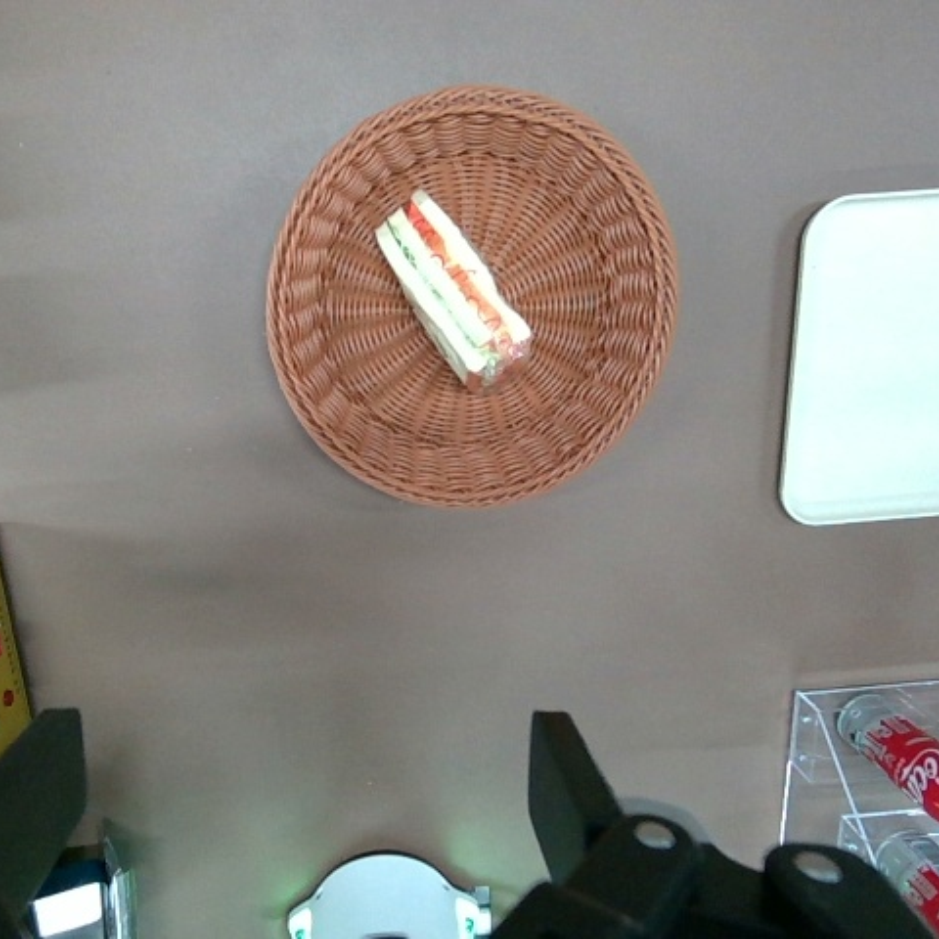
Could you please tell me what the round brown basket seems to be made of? Woven wicker or rattan
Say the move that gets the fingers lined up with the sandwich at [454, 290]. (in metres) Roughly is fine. right: 0.07, up: 0.12
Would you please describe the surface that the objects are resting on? The objects are resting on a plain, smooth grey surface.
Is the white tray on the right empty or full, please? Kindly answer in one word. Empty
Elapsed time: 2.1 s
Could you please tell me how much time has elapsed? The elapsed time is 2.1 seconds.
